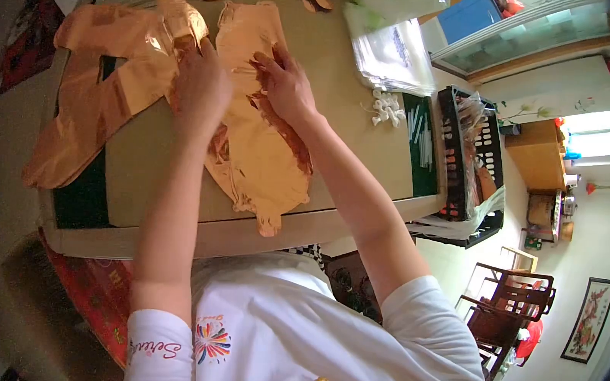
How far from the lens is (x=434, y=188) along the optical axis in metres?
0.524

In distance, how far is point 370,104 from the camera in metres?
0.462

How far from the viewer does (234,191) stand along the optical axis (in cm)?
35.1

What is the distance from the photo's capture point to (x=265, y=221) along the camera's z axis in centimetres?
37.0

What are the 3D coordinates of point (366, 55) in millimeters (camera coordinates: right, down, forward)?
(131, -281, 421)

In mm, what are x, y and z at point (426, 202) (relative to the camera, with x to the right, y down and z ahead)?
(302, 31, 528)

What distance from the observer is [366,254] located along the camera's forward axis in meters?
0.313

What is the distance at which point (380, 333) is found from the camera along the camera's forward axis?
22.4 centimetres

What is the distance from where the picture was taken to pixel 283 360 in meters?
0.213

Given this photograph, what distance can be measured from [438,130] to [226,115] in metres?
0.510

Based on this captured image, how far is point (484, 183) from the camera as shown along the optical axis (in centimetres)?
67.1

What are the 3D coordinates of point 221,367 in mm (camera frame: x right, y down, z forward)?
(-82, 178, 176)

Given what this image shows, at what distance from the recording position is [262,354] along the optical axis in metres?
0.216
